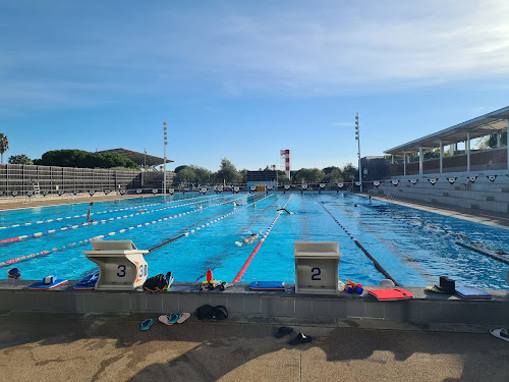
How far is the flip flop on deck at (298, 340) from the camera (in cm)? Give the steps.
Endpoints: (287, 342), (312, 337)
Physical size: about 24.3 cm
Apparent size = sqrt((312 - 287)^2 + (342 - 337)^2) = 25 px
Focal length: about 320 px
Distance = focal length * physical size / apparent size = 320 * 24.3 / 25 = 311.0 cm
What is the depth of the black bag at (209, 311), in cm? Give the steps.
Endpoints: (194, 312), (228, 312)
Physical size: about 38.1 cm
Apparent size = 228 - 194 = 34 px
Distance = focal length * physical size / apparent size = 320 * 38.1 / 34 = 358.6 cm
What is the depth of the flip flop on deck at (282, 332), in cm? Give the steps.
Endpoints: (274, 336), (292, 328)
Physical size: about 21.2 cm
Apparent size = sqrt((292 - 274)^2 + (336 - 328)^2) = 20 px
Distance = focal length * physical size / apparent size = 320 * 21.2 / 20 = 339.2 cm
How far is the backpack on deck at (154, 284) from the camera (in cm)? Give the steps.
Endpoints: (142, 285), (167, 285)
Physical size: about 30.9 cm
Apparent size = 167 - 142 = 25 px
Distance = focal length * physical size / apparent size = 320 * 30.9 / 25 = 395.5 cm
